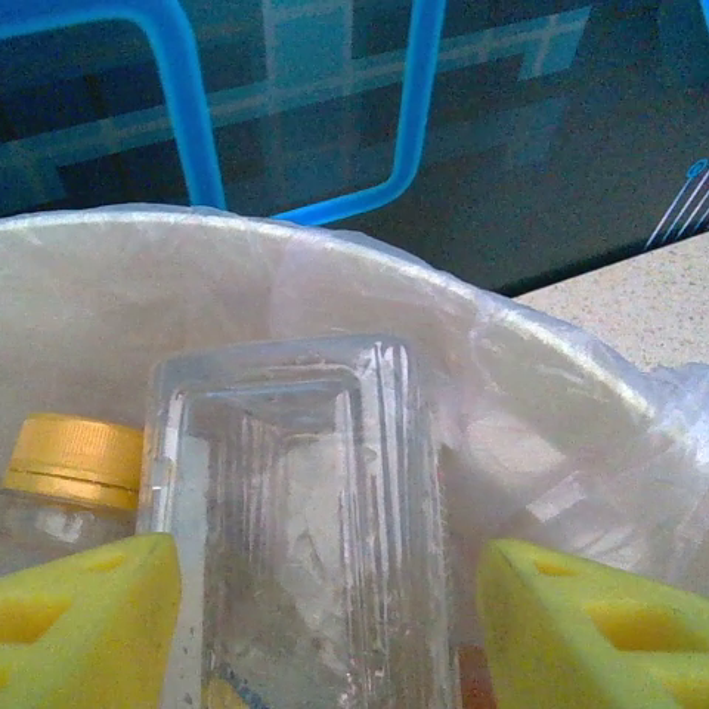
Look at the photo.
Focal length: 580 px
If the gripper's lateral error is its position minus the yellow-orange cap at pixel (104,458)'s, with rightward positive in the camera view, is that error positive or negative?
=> Positive
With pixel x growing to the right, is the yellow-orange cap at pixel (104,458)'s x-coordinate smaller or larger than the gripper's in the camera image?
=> Smaller
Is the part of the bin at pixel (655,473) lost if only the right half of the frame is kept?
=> No
